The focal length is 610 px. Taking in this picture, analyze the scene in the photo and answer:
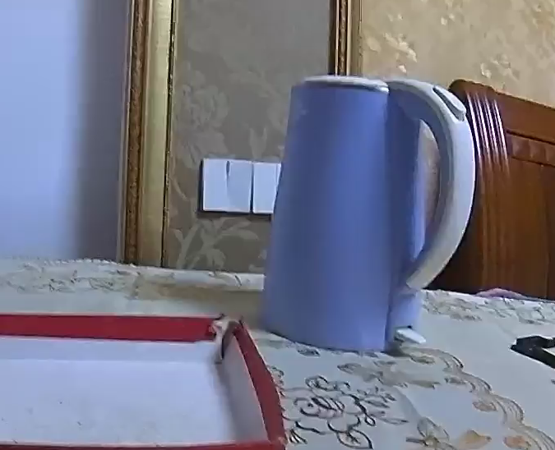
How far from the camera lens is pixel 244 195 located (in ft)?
3.574

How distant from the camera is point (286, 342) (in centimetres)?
52.7

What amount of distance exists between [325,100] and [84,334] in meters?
0.282

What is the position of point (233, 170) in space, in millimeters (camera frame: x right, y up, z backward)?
(-74, 96, -1078)

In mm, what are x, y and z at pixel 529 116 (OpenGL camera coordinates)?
(561, 258, -1274)

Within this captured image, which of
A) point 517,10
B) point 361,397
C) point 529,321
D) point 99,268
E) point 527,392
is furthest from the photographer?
point 517,10

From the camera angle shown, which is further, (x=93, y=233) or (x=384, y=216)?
(x=93, y=233)

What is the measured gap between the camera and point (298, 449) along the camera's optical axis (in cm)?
32.7

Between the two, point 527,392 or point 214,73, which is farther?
point 214,73

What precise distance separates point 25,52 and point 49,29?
0.208 feet

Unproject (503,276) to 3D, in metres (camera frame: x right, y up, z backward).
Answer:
(0.464, -0.087, -1.198)

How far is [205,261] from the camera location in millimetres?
1089

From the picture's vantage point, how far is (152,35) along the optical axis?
100.3cm

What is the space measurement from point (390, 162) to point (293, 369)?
7.60 inches

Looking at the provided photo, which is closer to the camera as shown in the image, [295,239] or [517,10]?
[295,239]

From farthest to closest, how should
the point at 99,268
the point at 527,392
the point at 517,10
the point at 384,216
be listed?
the point at 517,10 > the point at 99,268 > the point at 384,216 > the point at 527,392

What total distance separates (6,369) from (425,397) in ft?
0.983

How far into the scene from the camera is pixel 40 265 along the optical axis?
2.455ft

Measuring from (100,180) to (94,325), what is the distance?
2.381 ft

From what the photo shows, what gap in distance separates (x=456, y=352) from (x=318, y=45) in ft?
2.369

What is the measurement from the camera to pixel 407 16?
3.983ft

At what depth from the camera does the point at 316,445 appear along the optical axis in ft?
1.103

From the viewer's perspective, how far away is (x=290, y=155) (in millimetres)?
562
